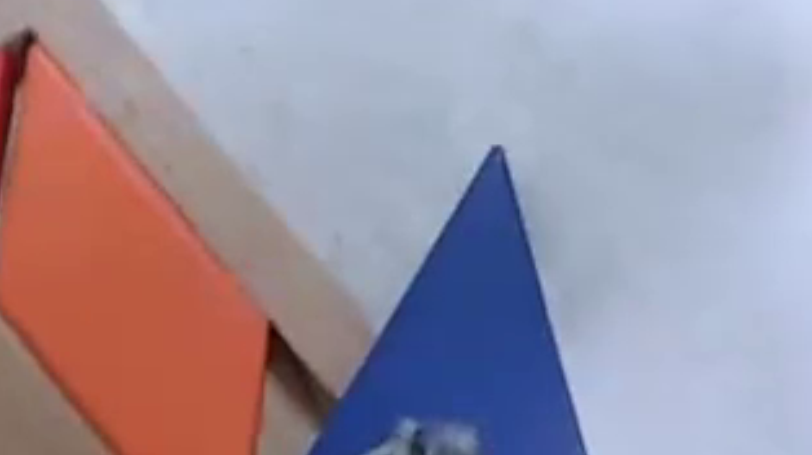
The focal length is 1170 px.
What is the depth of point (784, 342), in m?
0.17
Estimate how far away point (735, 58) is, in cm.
16.9
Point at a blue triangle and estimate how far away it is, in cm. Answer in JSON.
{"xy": [461, 352], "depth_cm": 15.3}
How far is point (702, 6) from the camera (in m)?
0.17
